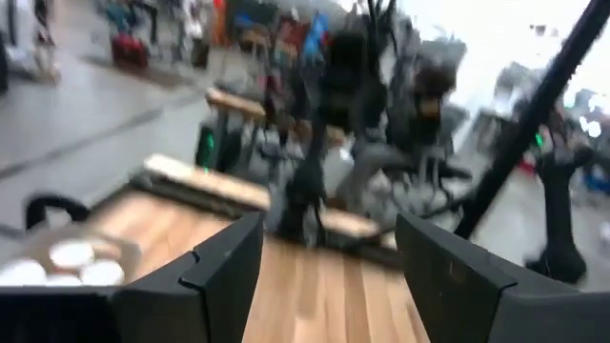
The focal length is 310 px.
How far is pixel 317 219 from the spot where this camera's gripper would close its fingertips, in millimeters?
613

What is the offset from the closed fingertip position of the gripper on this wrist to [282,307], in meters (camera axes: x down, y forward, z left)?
(0.209, 0.416, 0.052)

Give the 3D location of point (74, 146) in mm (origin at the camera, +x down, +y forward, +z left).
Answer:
(-210, 2334, 1775)

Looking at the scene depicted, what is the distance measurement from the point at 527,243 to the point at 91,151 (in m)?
4.23

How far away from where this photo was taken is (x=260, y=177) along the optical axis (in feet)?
8.43

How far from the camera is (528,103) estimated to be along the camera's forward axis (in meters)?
0.56

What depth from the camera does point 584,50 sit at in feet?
1.67

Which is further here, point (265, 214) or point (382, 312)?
point (265, 214)

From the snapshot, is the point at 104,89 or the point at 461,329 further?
the point at 104,89

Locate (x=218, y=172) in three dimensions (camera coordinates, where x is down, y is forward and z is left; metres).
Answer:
(-0.006, 2.076, 0.593)

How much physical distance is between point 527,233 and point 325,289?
390.1cm

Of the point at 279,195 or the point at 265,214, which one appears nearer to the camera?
the point at 265,214

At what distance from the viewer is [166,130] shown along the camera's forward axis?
3.07 metres

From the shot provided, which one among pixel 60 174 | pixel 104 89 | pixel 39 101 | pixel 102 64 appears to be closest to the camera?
pixel 60 174

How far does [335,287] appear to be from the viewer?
60.7 cm

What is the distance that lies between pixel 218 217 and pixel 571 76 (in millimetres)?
727

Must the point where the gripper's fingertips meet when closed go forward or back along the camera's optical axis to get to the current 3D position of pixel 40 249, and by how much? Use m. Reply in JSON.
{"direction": "forward", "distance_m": 0.294}

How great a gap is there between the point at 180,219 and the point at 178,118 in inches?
122.85

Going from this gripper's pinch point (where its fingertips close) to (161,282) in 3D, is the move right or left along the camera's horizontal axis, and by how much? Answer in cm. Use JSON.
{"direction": "left", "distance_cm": 3.8}

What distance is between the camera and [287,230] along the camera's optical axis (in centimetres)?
69.0

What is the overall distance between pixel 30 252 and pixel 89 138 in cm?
257.2

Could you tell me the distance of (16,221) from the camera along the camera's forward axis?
155.4 centimetres

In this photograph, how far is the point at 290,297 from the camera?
54.8cm

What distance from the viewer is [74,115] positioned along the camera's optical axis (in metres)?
2.75

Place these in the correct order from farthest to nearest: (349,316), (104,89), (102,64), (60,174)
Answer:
(102,64) > (104,89) > (60,174) > (349,316)

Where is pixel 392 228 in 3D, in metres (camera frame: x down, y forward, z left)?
(0.120, 0.681, -0.188)

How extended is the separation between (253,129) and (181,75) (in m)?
3.28
